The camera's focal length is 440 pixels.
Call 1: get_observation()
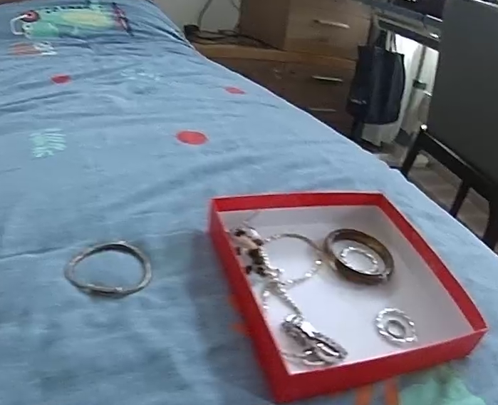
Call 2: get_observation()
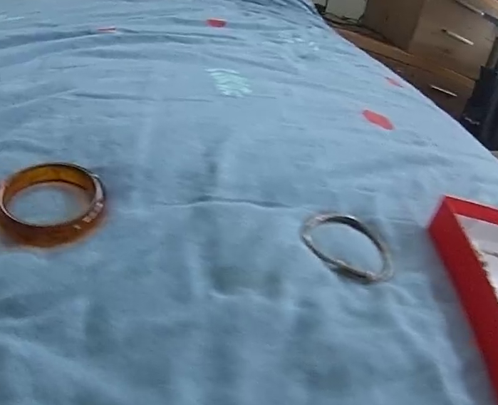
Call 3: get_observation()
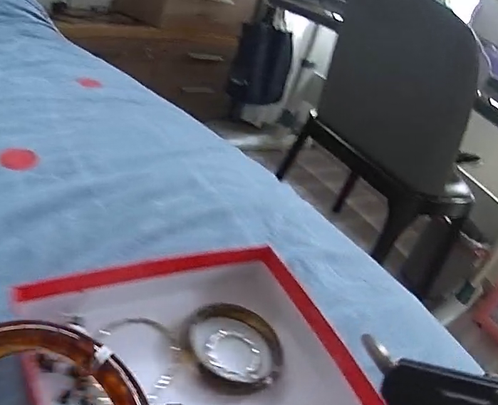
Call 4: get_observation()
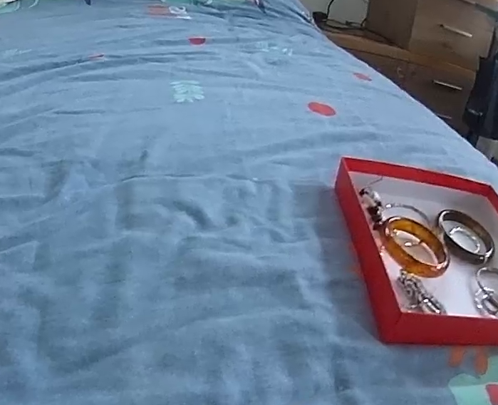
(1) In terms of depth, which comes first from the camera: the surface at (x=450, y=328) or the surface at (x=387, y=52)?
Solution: The surface at (x=450, y=328)
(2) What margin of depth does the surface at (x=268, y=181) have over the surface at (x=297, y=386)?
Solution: 7.3 inches
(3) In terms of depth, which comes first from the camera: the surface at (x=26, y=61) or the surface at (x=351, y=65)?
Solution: The surface at (x=26, y=61)
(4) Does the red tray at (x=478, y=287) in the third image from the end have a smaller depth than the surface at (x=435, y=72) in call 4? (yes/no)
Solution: Yes
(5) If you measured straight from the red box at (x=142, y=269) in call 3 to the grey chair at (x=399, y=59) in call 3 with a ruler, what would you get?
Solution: 33.9 inches
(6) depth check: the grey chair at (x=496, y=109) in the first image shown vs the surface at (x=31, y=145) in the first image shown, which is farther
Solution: The grey chair at (x=496, y=109) in the first image shown
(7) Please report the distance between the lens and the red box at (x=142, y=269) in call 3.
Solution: 11.7 inches
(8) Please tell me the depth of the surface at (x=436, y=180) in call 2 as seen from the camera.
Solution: 18.4 inches
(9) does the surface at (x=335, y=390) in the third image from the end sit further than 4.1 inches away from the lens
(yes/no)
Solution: Yes
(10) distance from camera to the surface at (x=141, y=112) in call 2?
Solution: 15.4 inches
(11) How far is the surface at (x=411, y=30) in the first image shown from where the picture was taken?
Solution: 57.2 inches
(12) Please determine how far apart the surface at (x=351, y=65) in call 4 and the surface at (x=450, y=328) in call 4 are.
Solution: 31.6 inches
